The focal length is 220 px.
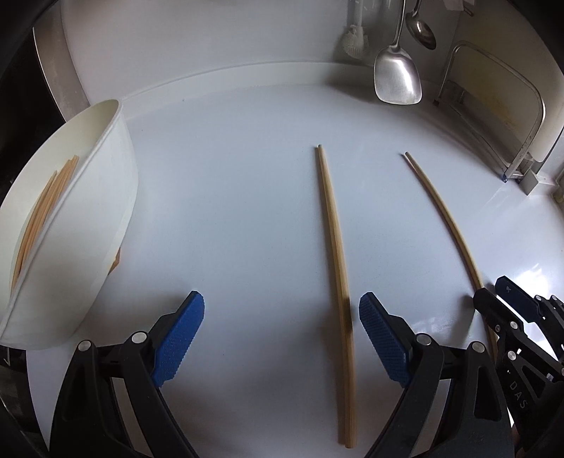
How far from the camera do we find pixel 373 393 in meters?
0.09

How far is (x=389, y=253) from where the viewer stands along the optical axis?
0.14 m

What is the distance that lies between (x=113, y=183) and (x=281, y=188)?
130 millimetres

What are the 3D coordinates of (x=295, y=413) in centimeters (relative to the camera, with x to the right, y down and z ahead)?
(0.8, 9.9, 9.0)

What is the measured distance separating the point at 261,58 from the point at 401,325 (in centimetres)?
37.7

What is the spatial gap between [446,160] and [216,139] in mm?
274

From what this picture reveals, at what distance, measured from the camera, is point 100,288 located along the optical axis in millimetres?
116

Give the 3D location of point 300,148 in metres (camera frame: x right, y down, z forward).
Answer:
(0.018, -0.084, 0.196)

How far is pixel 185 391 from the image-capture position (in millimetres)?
95

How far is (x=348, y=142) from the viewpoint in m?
0.20

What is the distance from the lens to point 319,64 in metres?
0.27

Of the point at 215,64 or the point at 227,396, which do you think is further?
the point at 215,64

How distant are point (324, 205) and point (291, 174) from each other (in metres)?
0.04

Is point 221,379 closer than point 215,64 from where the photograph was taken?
Yes

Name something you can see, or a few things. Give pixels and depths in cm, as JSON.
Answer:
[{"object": "white oval tub", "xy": [116, 183], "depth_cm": 11.9}]

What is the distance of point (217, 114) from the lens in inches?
9.50

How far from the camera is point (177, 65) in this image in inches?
9.34

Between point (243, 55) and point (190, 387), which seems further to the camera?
point (243, 55)
